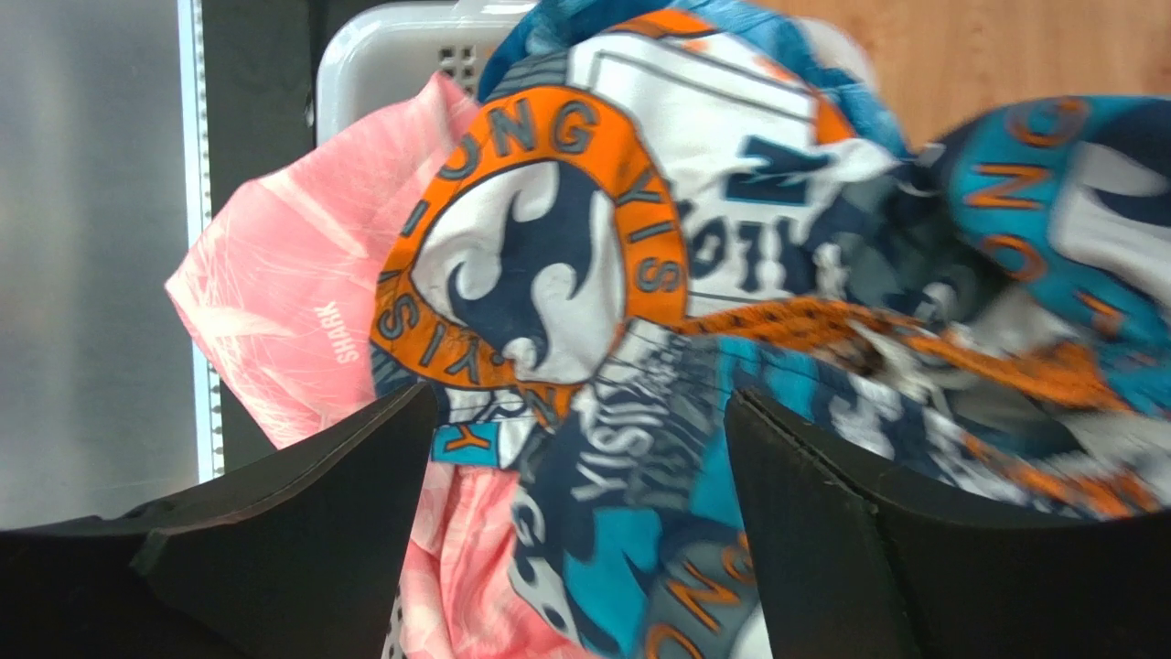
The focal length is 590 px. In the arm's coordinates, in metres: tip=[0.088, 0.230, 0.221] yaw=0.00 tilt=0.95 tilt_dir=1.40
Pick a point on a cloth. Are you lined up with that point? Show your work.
Cloth: at (660, 195)
Spot straight below the gripper: (528, 381)
Error right in the image: about 0.049 m
Error up in the image: about 0.072 m
Image right, in the arm's axes = (cos(yaw), sin(yaw)) = (cos(0.00), sin(0.00)) = (1.000, 0.000)
Image up, in the arm's axes = (-sin(yaw), cos(yaw)) = (0.000, 1.000)
Move = error right * image right + error up * image up = 0.049 * (1.000, 0.000) + 0.072 * (0.000, 1.000) = (0.049, 0.072) m
Goal = tip + move = (0.088, 0.230) + (0.049, 0.072) = (0.137, 0.302) m
Length of the move = sqrt(0.049^2 + 0.072^2) = 0.087 m
Lined up (within 0.02 m)? 0.087 >= 0.02, so no
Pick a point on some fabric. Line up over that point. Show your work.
Fabric: at (270, 285)
Spot straight below the gripper: (528, 381)
Error right in the image: about -0.095 m
Error up in the image: about 0.036 m
Image right, in the arm's axes = (cos(yaw), sin(yaw)) = (cos(0.00), sin(0.00)) = (1.000, 0.000)
Image up, in the arm's axes = (-sin(yaw), cos(yaw)) = (0.000, 1.000)
Move = error right * image right + error up * image up = -0.095 * (1.000, 0.000) + 0.036 * (0.000, 1.000) = (-0.095, 0.036) m
Goal = tip + move = (0.088, 0.230) + (-0.095, 0.036) = (-0.007, 0.266) m
Length of the move = sqrt((-0.095)^2 + 0.036^2) = 0.102 m
Already lined up (within 0.02 m)? 0.102 >= 0.02, so no
